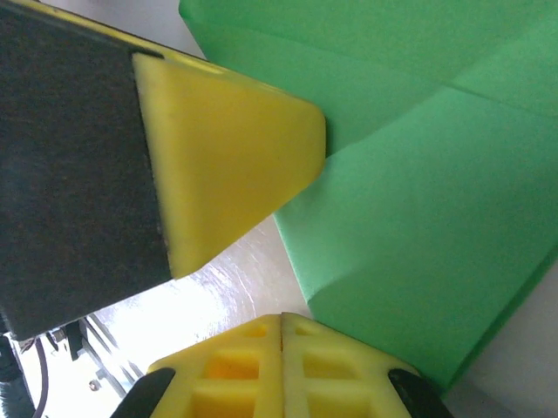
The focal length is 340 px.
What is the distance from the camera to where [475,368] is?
0.07 meters

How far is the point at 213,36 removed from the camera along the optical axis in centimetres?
9.0

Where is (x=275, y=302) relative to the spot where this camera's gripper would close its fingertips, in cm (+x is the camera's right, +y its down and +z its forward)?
(-0.2, -0.5, 1.2)

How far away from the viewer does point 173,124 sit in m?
0.05

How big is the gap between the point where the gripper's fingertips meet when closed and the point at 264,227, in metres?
0.03

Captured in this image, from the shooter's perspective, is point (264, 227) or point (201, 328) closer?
point (264, 227)

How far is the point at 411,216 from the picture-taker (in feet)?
0.22

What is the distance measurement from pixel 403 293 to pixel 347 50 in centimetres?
5.1

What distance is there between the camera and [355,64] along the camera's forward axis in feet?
0.22

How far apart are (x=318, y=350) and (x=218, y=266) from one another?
0.192 ft

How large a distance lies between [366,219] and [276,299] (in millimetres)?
45

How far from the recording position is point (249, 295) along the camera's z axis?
0.373ft

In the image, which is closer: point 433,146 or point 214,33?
point 433,146

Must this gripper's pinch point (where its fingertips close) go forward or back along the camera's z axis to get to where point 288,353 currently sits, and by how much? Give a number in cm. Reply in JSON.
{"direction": "back", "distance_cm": 2.5}

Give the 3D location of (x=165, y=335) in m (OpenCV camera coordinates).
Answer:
(-0.056, 0.063, 0.170)

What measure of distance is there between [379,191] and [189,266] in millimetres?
40

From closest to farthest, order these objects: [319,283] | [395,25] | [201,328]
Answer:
[395,25] < [319,283] < [201,328]

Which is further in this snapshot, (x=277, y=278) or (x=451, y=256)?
(x=277, y=278)

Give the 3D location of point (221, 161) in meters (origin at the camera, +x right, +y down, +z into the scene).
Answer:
(-0.009, -0.008, 0.055)

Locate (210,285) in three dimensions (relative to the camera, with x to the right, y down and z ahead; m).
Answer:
(-0.025, 0.028, 0.128)

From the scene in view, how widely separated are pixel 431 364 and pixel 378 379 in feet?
0.06

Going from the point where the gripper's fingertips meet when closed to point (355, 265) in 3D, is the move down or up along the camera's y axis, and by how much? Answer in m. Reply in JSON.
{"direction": "up", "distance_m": 0.021}

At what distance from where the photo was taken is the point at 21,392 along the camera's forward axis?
2.081ft

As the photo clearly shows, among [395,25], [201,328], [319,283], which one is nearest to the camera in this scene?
[395,25]

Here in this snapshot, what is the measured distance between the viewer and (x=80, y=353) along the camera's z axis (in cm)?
29.4

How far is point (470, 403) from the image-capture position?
0.236 feet
